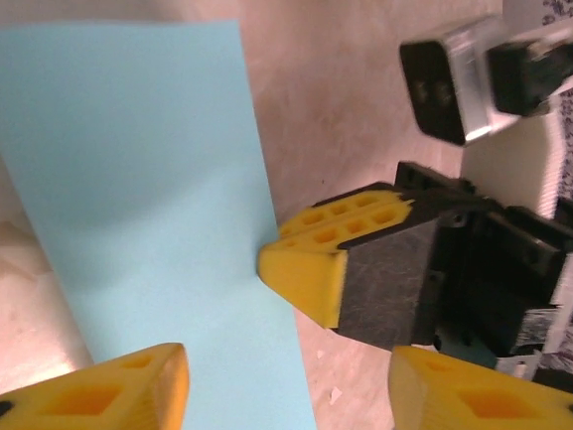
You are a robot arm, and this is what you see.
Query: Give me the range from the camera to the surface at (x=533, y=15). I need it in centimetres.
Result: 54.1 cm.
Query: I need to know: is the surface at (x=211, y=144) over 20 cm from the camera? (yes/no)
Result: No
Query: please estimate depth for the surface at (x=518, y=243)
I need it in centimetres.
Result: Depth: 13.2 cm.
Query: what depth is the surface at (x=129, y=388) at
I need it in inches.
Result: The camera is 2.7 in from the surface at (x=129, y=388).
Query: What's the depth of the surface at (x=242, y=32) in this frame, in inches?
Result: Its depth is about 7.0 in.
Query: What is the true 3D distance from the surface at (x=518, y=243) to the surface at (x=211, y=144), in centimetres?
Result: 11.1 cm
